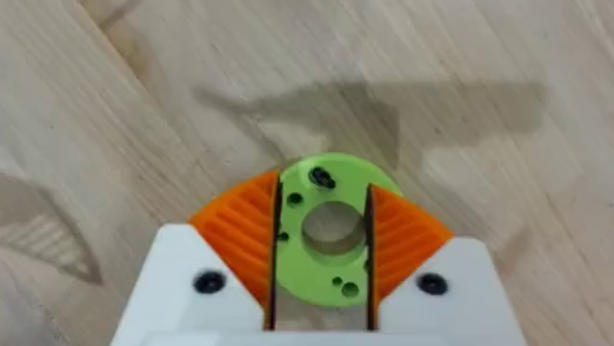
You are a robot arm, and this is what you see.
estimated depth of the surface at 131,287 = 26.8 cm
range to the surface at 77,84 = 26.0 cm
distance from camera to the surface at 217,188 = 26.2 cm
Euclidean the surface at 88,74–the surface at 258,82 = 10.2 cm
